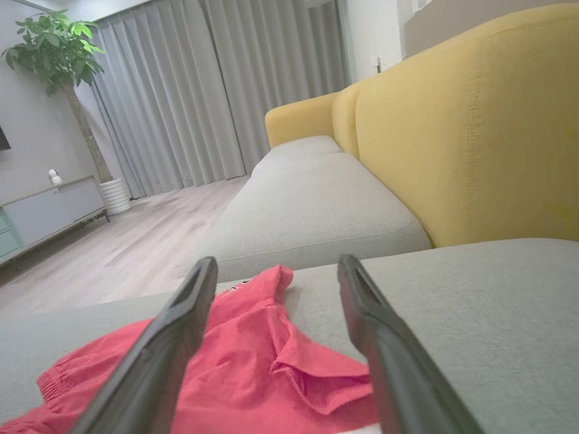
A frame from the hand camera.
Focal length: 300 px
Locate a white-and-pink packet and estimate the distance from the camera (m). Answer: The camera can't see the white-and-pink packet from here.
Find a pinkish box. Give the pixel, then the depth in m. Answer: There isn't a pinkish box in this view.
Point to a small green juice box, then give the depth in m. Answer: I don't see any small green juice box in this image.
